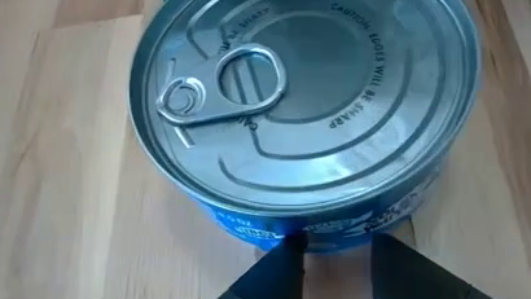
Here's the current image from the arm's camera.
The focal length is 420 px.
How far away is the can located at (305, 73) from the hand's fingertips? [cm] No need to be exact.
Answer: Approximately 5 cm.
